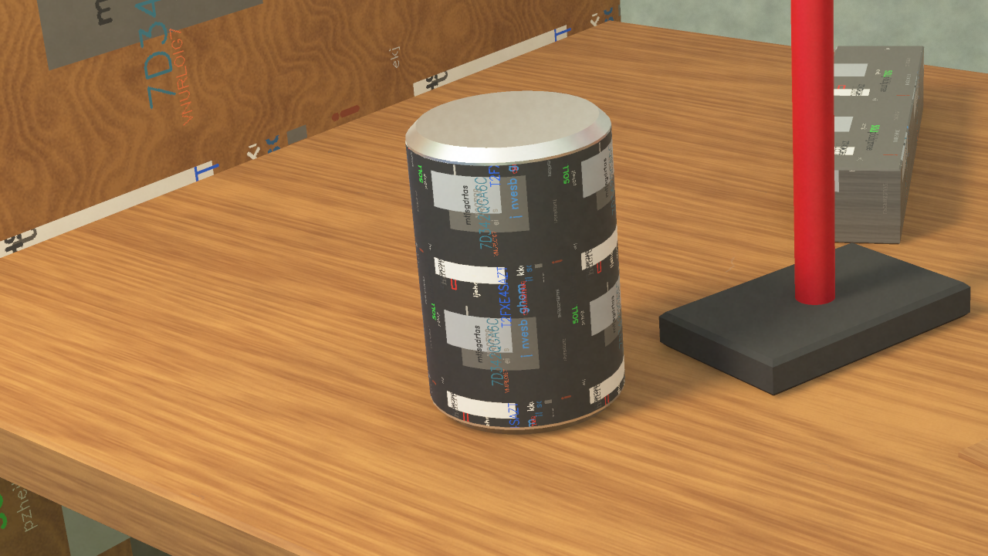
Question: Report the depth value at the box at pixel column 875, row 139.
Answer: Approx. 840 mm.

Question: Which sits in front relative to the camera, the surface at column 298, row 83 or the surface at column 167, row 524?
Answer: The surface at column 167, row 524.

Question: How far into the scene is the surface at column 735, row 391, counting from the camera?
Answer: Approx. 694 mm.

